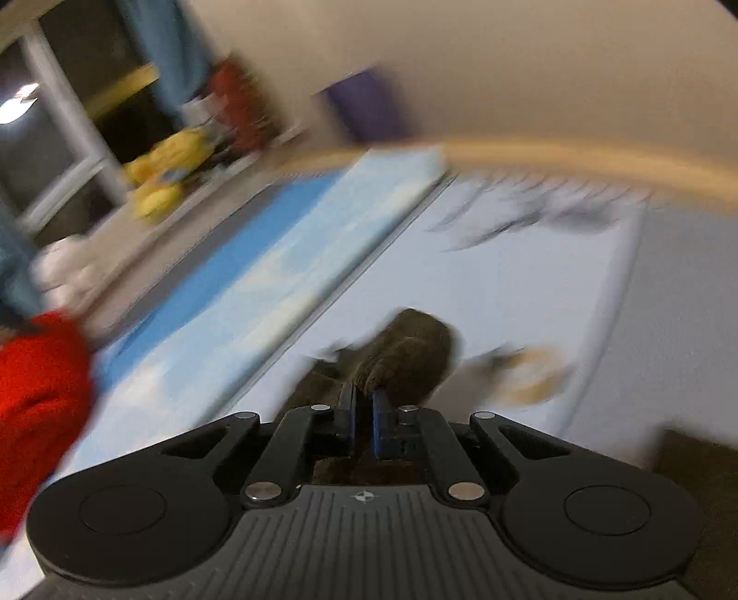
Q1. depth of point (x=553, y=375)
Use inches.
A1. Around 9.4 inches.

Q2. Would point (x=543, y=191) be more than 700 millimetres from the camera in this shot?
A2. No.

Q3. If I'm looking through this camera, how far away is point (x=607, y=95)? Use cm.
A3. Around 55.4 centimetres.

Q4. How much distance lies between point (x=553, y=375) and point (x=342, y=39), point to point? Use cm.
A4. Around 119.4 centimetres.

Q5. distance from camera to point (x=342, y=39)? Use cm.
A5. Around 90.4 centimetres.

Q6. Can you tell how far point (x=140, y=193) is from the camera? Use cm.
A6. Around 98.5 centimetres.

